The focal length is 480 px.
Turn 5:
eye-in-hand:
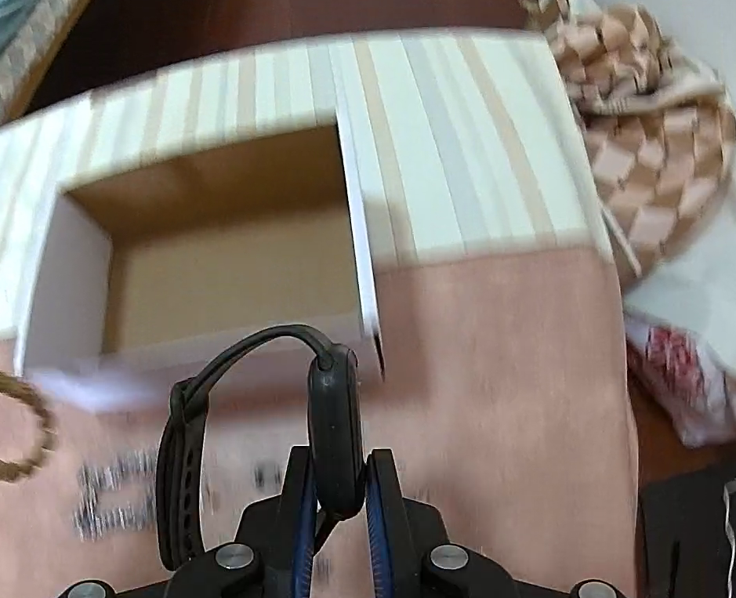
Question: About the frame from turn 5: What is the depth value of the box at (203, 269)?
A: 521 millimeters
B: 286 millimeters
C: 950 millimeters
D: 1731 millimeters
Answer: B

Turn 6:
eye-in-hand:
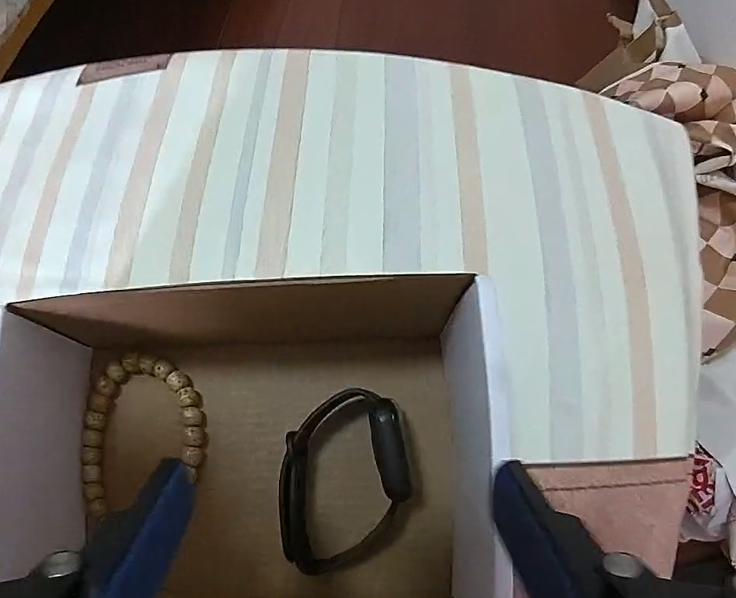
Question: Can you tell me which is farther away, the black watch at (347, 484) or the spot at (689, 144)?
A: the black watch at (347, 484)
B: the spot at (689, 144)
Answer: B

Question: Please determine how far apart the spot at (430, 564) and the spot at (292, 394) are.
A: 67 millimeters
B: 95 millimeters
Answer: B

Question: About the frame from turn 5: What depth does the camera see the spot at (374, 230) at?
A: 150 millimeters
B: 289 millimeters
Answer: B

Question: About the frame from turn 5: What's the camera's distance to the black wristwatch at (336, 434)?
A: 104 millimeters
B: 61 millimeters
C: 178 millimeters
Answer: A

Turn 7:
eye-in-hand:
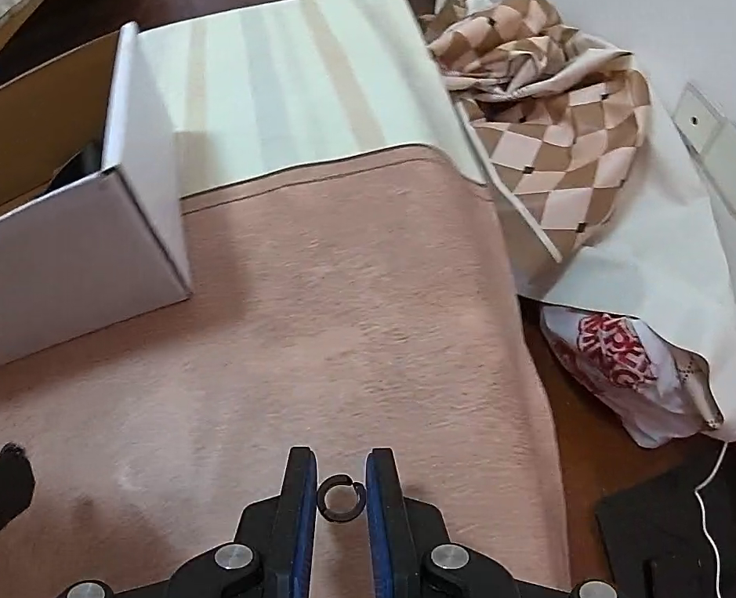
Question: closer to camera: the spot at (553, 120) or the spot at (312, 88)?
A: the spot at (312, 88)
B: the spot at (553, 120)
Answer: A

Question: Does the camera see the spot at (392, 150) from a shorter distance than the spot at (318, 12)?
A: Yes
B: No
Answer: A

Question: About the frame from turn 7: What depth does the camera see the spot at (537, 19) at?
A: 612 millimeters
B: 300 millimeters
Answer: A

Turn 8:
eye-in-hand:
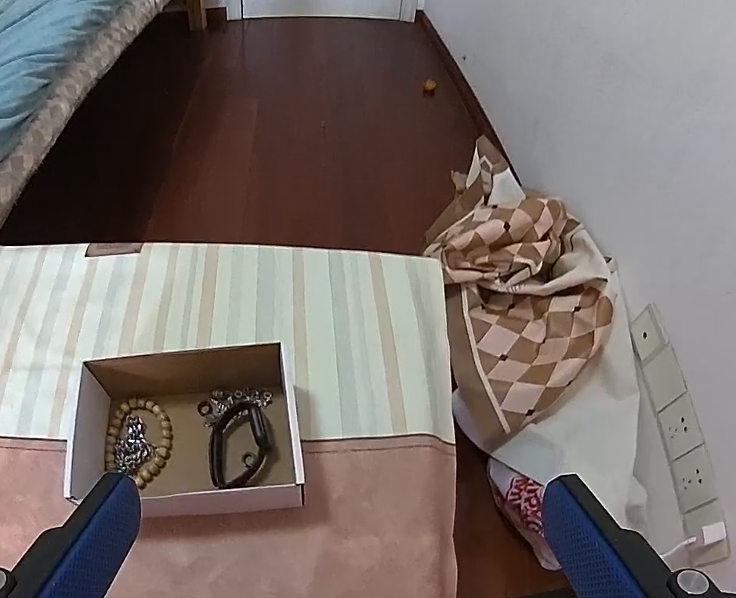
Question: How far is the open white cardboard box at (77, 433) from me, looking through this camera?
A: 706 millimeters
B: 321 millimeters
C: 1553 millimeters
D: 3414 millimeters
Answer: B

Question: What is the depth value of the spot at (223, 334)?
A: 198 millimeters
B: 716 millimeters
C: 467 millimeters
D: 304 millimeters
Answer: C

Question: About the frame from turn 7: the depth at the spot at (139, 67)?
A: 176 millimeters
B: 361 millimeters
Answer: A

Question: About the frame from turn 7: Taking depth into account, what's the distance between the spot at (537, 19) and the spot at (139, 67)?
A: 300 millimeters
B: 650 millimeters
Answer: B

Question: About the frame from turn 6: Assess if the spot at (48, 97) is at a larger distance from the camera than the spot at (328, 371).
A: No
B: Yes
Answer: B

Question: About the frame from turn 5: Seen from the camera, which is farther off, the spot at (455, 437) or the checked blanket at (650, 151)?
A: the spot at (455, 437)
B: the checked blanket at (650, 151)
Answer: B

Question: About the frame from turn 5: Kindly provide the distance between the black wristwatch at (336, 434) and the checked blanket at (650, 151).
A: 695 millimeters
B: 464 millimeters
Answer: A

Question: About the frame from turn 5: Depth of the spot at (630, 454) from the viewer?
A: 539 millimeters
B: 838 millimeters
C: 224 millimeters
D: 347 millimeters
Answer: C

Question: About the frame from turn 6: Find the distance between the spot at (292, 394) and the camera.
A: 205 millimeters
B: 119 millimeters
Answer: A

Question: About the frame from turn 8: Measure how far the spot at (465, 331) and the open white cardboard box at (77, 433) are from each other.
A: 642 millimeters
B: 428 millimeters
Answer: A

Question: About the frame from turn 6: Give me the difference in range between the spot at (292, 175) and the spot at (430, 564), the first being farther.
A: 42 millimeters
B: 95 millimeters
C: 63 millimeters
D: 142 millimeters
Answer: C

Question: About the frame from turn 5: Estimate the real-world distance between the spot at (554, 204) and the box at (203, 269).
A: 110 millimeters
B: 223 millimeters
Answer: B

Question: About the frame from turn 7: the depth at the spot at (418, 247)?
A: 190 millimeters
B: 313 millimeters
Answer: A

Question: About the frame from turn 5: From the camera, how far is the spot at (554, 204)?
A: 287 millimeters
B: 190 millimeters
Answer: A

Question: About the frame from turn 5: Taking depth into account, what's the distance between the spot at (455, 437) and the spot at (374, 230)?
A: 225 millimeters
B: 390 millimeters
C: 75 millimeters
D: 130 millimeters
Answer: D

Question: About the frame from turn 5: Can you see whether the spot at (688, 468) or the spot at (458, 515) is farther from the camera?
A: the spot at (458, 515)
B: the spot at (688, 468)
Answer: B

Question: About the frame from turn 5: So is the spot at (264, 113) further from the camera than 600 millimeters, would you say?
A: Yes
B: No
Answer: B

